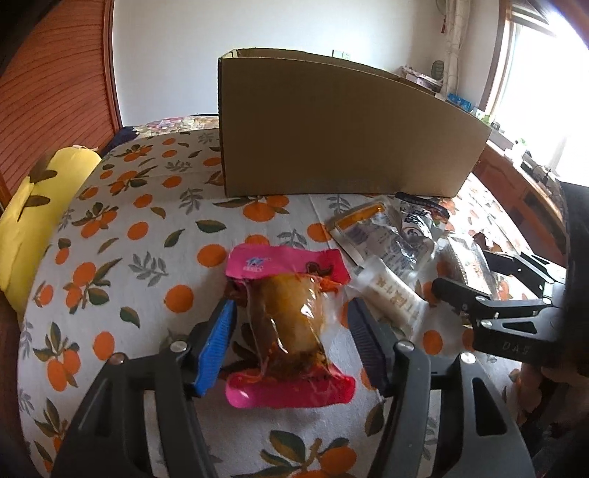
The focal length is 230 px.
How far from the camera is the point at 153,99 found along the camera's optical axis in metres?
1.353

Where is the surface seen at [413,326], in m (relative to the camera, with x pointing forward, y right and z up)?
(0.130, 0.082, -0.056)

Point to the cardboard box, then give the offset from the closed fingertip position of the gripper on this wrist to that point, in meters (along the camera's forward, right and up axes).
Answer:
[331, 136], offset (0.035, 0.032, 0.121)

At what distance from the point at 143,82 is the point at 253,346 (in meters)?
2.133

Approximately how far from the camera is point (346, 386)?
0.089 meters

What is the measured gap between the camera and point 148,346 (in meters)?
0.105

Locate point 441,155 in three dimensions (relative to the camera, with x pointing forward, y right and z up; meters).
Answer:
(0.196, 0.164, 0.097)

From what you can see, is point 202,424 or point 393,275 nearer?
point 202,424

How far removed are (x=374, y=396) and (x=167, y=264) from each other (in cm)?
16.2

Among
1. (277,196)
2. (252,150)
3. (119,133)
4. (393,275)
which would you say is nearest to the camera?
(393,275)

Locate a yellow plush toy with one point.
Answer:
(33, 206)

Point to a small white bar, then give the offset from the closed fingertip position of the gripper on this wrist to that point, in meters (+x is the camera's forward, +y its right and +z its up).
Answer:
(394, 294), offset (0.004, 0.067, 0.001)

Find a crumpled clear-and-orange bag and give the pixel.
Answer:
[383,235]

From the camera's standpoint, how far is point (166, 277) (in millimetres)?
138

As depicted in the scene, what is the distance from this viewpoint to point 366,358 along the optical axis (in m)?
0.085

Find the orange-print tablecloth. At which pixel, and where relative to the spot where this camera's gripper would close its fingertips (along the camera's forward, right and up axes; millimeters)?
[147, 235], offset (28, -118, 41)

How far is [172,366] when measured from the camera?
6.0cm

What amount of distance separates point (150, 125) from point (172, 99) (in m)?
0.921

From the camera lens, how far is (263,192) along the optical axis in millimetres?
201

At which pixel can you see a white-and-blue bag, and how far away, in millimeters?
(420, 217), 186 millimeters

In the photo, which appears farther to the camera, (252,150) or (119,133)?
(119,133)

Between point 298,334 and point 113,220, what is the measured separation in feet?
0.640

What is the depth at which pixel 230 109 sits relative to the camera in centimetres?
13.3
